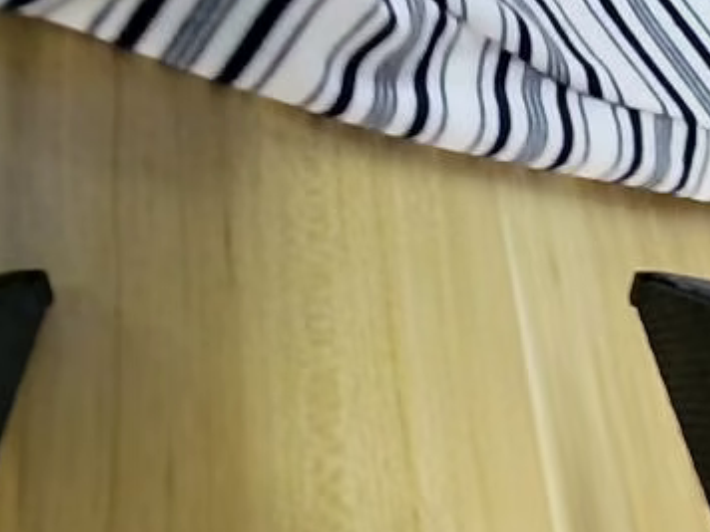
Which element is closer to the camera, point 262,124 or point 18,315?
point 18,315

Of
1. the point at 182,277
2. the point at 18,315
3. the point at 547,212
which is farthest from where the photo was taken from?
the point at 547,212

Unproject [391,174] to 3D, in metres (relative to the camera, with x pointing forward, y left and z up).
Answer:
(0.143, -0.008, 0.022)

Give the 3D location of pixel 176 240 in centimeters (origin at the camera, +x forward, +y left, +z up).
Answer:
(11.5, 3.5, 0.5)

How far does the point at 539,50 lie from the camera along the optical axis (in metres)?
0.162

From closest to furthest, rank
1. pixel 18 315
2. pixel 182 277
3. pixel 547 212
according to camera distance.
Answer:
pixel 18 315
pixel 182 277
pixel 547 212

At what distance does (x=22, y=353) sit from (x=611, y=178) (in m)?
0.150

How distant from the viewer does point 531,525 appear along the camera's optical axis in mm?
143

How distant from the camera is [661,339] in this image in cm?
10.2

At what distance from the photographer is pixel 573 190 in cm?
17.0

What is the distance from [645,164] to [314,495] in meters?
0.125

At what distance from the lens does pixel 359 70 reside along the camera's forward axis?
133 mm

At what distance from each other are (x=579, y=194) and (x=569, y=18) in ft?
0.156

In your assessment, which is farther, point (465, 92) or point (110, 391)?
point (465, 92)

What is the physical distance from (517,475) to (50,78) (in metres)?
0.130

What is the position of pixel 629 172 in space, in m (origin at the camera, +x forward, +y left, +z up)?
(0.172, -0.073, 0.025)

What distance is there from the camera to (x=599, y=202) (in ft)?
0.569

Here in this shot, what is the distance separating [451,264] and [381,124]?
1.45 inches

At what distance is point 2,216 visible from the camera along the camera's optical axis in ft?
0.327

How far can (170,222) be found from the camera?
0.376ft

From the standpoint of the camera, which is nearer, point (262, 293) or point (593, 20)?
point (262, 293)

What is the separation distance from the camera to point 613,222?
174 millimetres

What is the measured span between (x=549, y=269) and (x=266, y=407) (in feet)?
0.275
